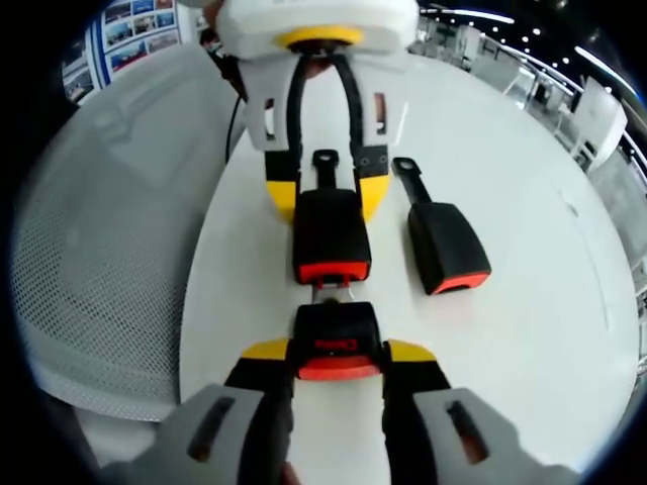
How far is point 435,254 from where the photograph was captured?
5.16 inches

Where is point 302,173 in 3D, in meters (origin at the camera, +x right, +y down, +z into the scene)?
(-0.029, -0.077, 0.209)

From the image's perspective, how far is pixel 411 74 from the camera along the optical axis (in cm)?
50.7

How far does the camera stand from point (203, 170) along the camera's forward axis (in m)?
0.218

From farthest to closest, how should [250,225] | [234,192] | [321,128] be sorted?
[321,128]
[234,192]
[250,225]

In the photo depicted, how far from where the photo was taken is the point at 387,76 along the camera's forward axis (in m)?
0.087

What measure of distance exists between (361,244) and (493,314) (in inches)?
5.03

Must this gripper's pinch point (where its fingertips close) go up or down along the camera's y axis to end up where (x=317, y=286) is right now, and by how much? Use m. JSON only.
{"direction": "up", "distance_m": 0.036}

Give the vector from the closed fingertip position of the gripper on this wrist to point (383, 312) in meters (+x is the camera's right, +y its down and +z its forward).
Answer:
(0.032, -0.018, 0.013)

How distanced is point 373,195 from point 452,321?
0.360 ft

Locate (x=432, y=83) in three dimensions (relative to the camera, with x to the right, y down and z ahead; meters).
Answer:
(0.315, -0.512, 0.461)

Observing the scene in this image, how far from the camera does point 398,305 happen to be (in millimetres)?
140

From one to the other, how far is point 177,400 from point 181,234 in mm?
158

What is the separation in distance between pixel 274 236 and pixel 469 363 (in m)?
0.182

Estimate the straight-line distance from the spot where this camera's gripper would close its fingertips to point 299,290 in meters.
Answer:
0.046

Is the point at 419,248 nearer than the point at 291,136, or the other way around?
the point at 291,136

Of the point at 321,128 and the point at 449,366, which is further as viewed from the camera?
the point at 321,128

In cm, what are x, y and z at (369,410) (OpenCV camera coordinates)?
(2.4, 10.2, 10.5)

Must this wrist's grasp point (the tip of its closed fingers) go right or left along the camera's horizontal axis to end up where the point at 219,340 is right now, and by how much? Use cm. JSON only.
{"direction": "left", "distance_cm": 8.2}

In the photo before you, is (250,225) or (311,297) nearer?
(311,297)

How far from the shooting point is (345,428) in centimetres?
9.8

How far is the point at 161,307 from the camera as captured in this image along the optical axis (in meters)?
0.136

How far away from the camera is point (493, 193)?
0.203 metres

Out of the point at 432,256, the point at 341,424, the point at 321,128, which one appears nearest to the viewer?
the point at 341,424

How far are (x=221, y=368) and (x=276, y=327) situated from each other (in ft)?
0.167

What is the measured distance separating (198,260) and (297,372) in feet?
0.409

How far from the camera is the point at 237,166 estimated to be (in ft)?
0.720
